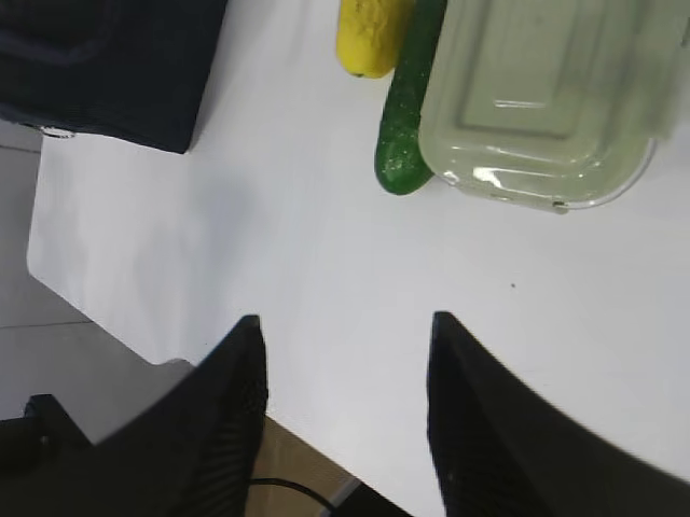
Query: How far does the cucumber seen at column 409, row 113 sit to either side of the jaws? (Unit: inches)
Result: 1.6 in right.
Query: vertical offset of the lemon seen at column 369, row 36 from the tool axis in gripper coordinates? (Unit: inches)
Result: 2.1 in up.
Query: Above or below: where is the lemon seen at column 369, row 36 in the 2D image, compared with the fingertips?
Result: Above.
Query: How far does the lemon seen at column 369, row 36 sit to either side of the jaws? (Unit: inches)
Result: 0.8 in right.
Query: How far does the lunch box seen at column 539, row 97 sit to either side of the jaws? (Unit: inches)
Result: 3.3 in right.
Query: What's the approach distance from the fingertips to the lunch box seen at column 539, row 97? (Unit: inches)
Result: 4.7 in.
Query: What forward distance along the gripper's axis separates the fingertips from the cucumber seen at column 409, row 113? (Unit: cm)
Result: 19.1 cm.
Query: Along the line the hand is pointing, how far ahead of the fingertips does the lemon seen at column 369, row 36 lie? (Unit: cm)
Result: 23.1 cm.
